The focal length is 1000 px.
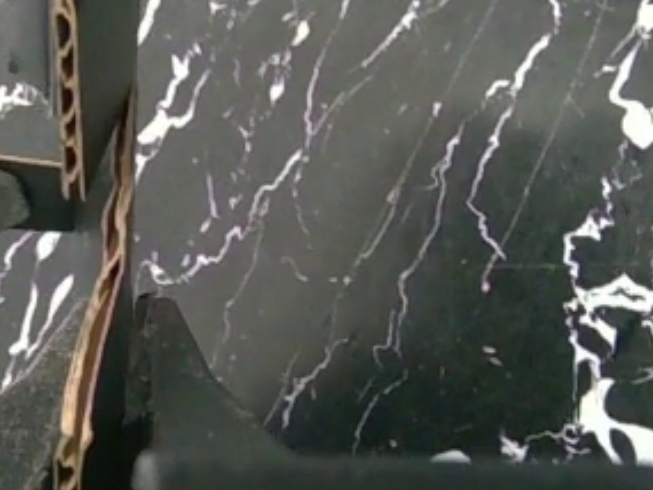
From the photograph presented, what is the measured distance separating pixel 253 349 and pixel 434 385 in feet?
0.231

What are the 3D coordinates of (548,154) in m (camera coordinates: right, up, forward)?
(0.059, 0.025, 0.281)

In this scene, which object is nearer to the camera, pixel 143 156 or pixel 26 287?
pixel 143 156

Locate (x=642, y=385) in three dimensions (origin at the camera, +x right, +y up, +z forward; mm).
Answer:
(73, -33, 251)

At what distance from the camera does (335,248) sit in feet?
1.045

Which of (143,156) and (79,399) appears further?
(143,156)

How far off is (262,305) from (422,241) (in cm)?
6.3

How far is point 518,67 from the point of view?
294 millimetres

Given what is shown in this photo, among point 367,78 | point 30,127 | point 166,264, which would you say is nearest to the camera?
point 367,78

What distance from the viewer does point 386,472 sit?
0.117 ft

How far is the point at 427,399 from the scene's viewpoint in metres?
0.286

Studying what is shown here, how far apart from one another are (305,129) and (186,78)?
0.072 meters

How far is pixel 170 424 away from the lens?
93 millimetres

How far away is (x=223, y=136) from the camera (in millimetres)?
364

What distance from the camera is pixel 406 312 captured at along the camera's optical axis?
29.7 cm

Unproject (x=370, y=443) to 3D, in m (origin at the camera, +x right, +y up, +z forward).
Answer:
(0.011, -0.057, 0.294)

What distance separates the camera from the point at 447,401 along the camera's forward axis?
0.282 meters

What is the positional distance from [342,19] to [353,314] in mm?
104

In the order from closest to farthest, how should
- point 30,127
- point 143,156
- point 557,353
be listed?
point 557,353 < point 143,156 < point 30,127

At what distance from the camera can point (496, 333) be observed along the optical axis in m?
0.278

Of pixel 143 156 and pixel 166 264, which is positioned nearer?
pixel 166 264

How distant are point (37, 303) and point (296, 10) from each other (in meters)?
0.166

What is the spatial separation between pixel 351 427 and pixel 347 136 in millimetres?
93
